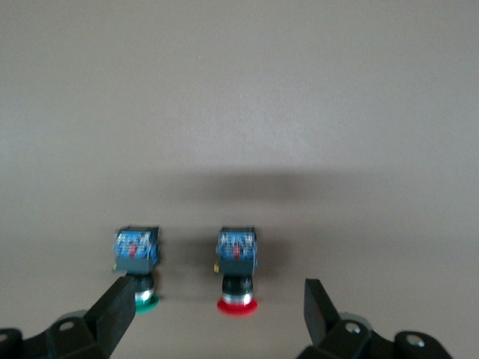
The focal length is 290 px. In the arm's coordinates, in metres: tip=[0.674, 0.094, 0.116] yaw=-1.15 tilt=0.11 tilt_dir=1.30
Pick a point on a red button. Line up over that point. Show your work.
Red button: pixel (237, 273)
Spot straight below the gripper: (237, 240)
Gap right in the image ≈ 0.000 m
Gap up in the image ≈ -0.030 m
Image right, in the arm's axes = (cos(yaw), sin(yaw)) = (cos(-1.15), sin(-1.15)) = (0.408, -0.913)
Image up, in the arm's axes = (-sin(yaw), cos(yaw)) = (0.913, 0.408)
Move = gap right · image right + gap up · image up = 0.000 · (0.408, -0.913) + (-0.030) · (0.913, 0.408) = (-0.027, -0.012) m
Goal = tip + move = (0.674, 0.094) + (-0.027, -0.012) = (0.647, 0.082) m
Distance to move = √((-0.027)² + (-0.012)²) = 0.030 m
Lined up to begin with (within 0.02 m)? 0.030 ≥ 0.02, so no
